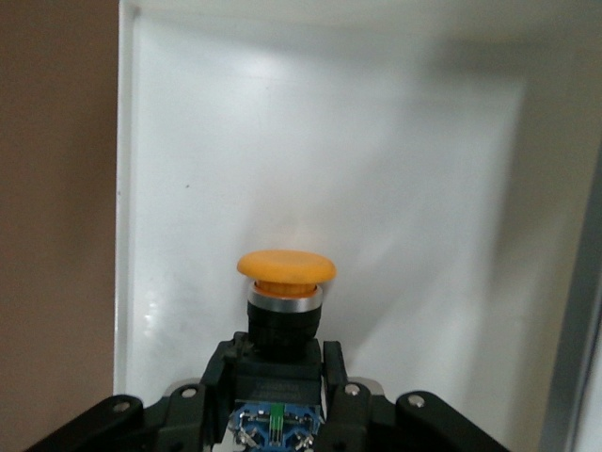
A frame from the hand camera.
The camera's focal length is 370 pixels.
What's the range from the camera to the yellow button @ <283, 272>? About 139 mm from the camera.
How long does the yellow button @ <283, 272> measure from end to end? 39 mm or so.
